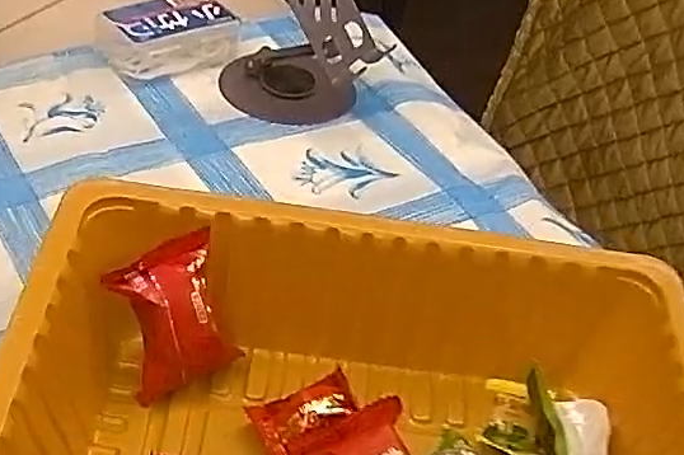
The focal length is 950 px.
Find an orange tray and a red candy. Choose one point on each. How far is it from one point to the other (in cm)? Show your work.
Orange tray: pixel (427, 313), depth ≈ 42.2 cm
Red candy: pixel (187, 347), depth ≈ 39.3 cm
Gap in the image plane ≈ 10.4 cm
Depth gap = 42.2 - 39.3 = 2.9 cm
Total distance = √(gap in the image plane² + depth gap²) = √(10.4² + 2.9²) = 10.8 cm
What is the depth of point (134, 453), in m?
0.382
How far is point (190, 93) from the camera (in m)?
0.589
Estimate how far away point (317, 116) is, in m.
0.586
